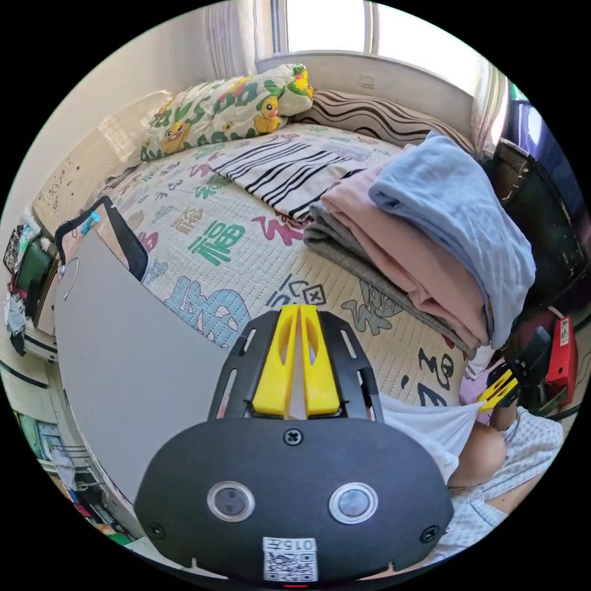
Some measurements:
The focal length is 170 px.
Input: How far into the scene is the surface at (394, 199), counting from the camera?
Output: 180 mm
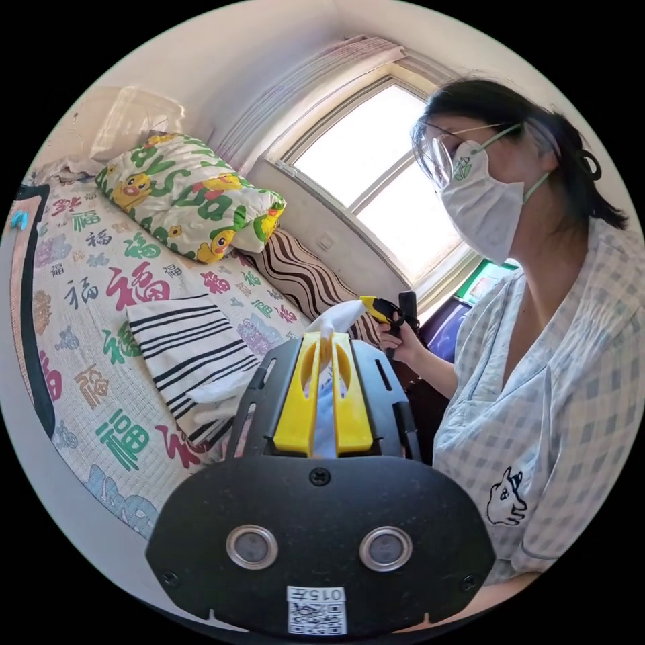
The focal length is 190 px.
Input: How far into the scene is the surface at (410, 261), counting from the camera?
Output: 1492 mm
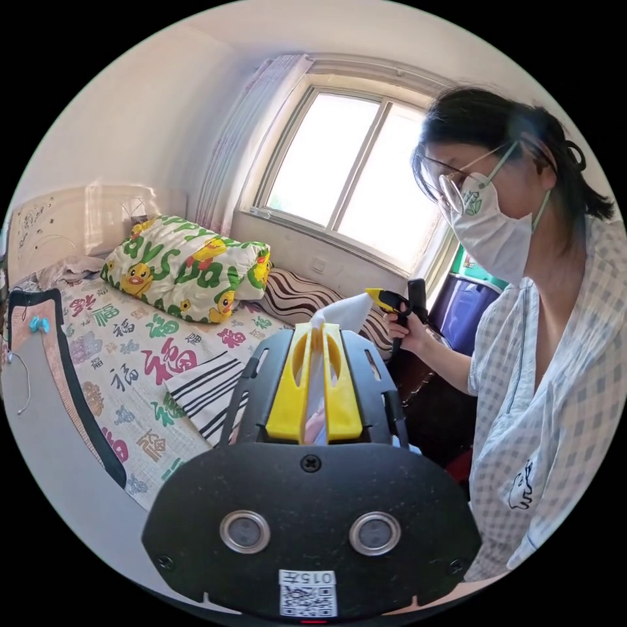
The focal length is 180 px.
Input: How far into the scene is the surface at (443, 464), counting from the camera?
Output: 758 mm
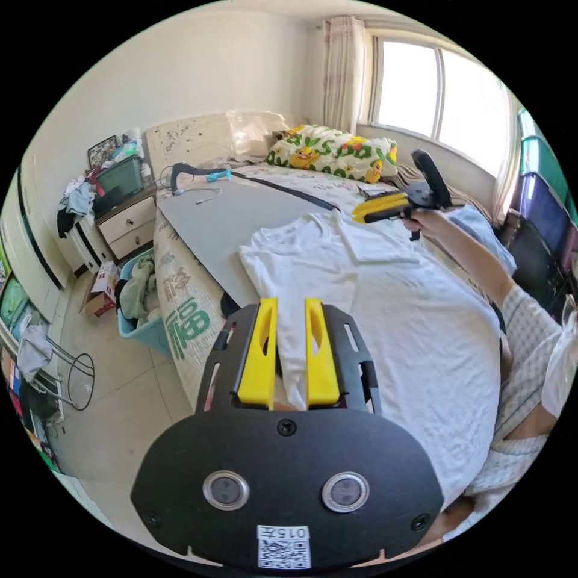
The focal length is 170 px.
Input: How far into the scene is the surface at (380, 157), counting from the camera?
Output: 943 mm
